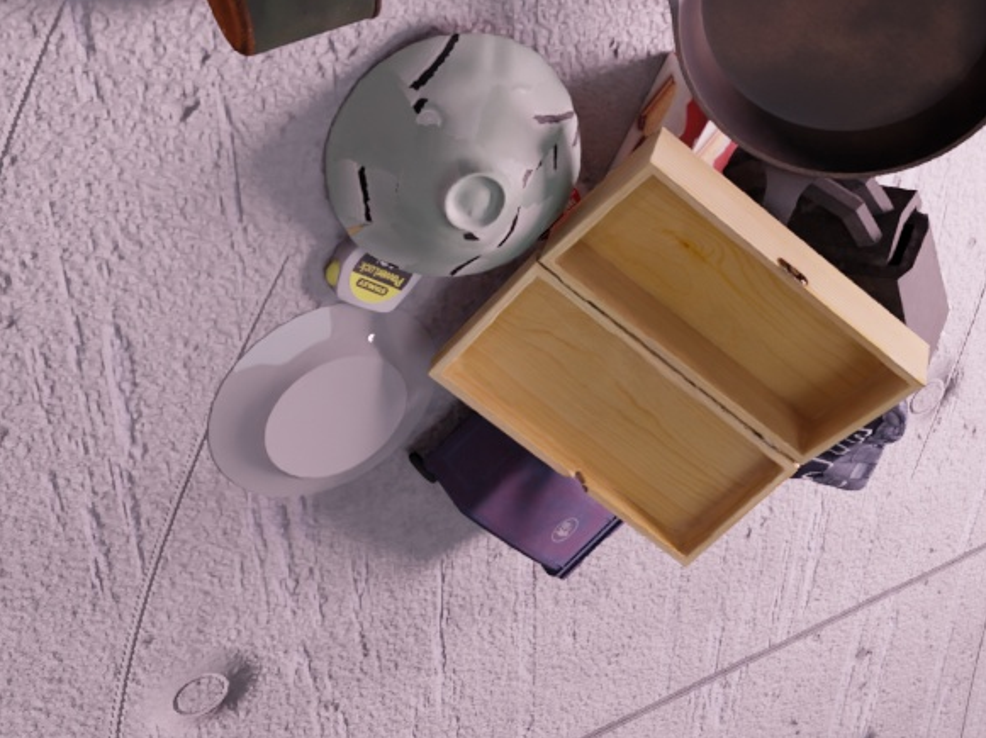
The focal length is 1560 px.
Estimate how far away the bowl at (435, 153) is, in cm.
99.2
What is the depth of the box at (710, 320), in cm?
108.4
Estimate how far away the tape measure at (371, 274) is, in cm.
105.6
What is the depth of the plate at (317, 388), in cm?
110.7
